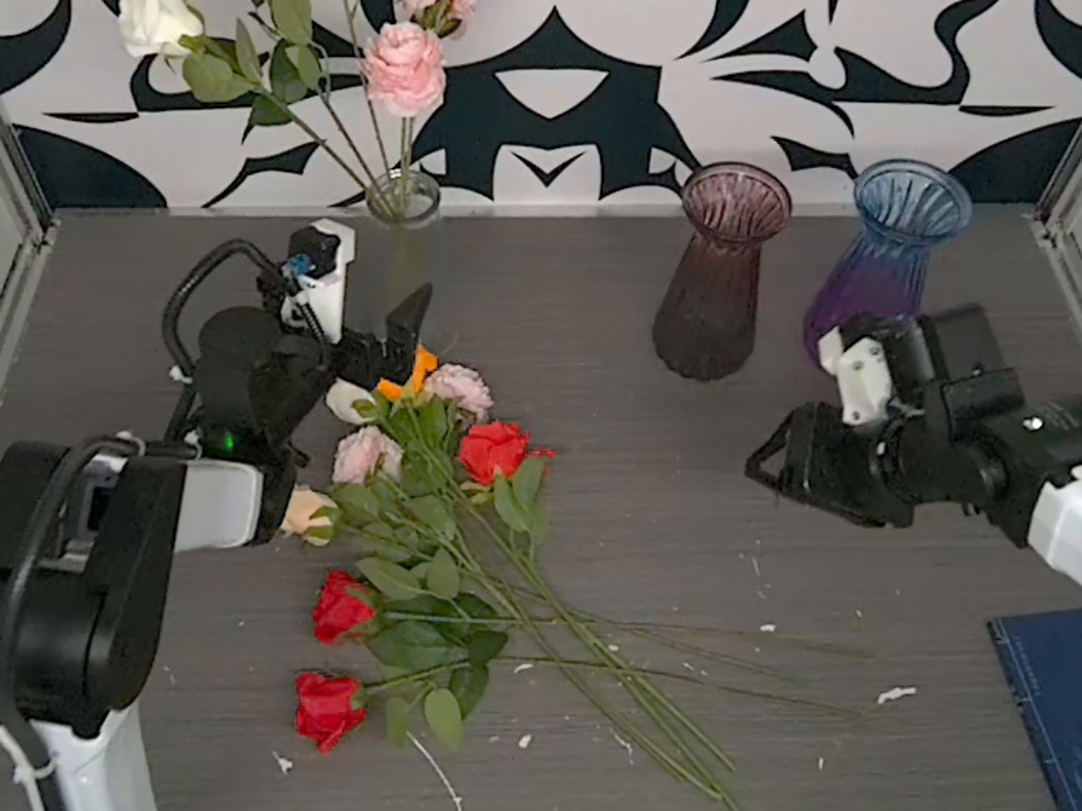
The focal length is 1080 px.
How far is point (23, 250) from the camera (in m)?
1.288
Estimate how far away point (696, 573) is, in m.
0.957
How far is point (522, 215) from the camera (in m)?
1.261
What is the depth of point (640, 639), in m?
0.916
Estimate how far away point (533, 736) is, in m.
0.866
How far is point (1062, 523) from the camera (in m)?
0.558
